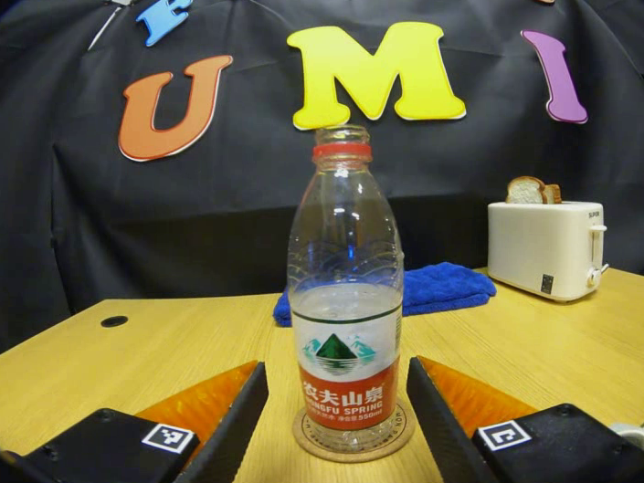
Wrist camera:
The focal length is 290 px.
### In a horizontally flipped copy of this photo, is the bottle seen at (x=346, y=269) to the right or left of the white toaster? Return JSON.
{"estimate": "right"}

### If this photo were printed on thin paper, held up to a light and viewed from the back, on which side would the white toaster be: right or left? Return JSON.
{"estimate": "left"}

